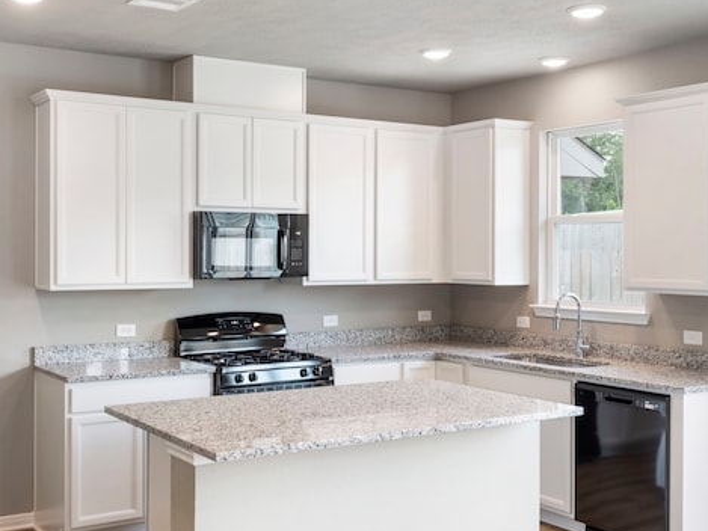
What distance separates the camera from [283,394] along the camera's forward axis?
3.70m

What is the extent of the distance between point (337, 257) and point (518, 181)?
4.15 ft

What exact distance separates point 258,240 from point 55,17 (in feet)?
5.51

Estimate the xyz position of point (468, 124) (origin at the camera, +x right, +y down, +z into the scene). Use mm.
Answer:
(745, -916, 5822)

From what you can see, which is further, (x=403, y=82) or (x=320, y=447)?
(x=403, y=82)

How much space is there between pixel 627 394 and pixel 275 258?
2139 millimetres

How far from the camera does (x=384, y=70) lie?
5.59 m

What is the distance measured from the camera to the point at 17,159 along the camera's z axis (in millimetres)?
4912

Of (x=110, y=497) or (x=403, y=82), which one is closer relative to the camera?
(x=110, y=497)

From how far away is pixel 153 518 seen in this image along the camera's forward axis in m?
3.27

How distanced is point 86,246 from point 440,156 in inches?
96.4

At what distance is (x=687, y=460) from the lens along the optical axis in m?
4.22

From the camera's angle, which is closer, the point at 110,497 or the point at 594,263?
the point at 110,497

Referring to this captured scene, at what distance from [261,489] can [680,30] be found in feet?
10.4

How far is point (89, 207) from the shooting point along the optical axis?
188 inches

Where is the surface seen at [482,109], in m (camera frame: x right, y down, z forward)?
(0.89, -1.08, 6.20)

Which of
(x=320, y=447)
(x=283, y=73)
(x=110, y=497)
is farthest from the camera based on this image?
(x=283, y=73)

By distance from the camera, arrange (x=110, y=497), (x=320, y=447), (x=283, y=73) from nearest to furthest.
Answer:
(x=320, y=447) → (x=110, y=497) → (x=283, y=73)

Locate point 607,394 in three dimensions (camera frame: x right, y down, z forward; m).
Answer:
(1.27, 0.65, 4.52)

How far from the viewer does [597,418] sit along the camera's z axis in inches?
181

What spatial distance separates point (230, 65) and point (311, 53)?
0.51 m

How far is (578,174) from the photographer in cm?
561

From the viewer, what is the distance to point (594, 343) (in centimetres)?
536
